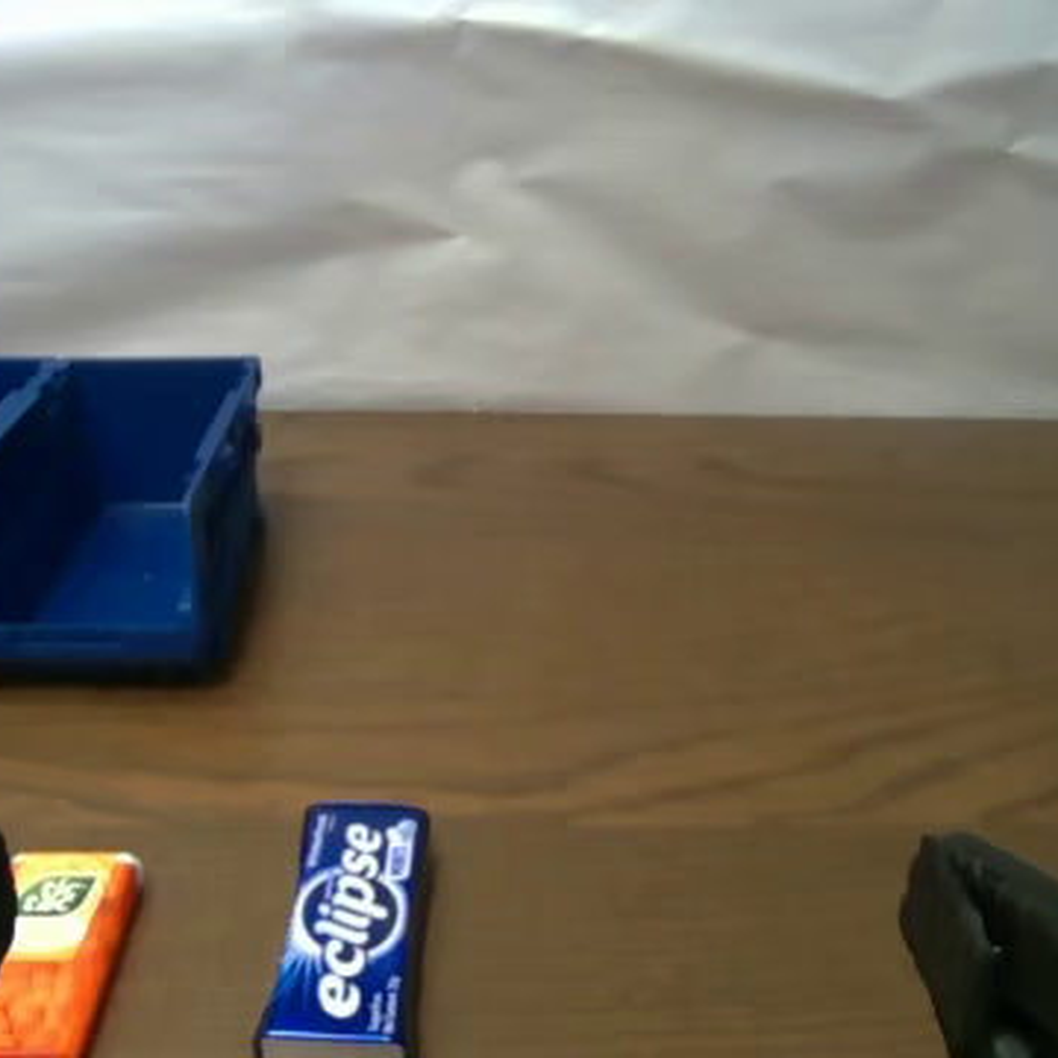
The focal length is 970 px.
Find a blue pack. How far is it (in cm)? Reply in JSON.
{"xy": [345, 988], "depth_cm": 24.0}
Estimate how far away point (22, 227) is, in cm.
53.8
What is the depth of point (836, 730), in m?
0.362
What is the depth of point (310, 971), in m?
0.243
